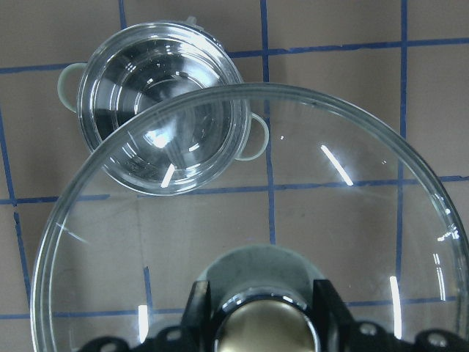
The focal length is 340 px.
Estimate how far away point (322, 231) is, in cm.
60.5
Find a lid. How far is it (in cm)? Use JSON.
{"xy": [341, 193], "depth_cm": 58.7}
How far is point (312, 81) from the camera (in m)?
0.598
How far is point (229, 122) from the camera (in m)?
0.493
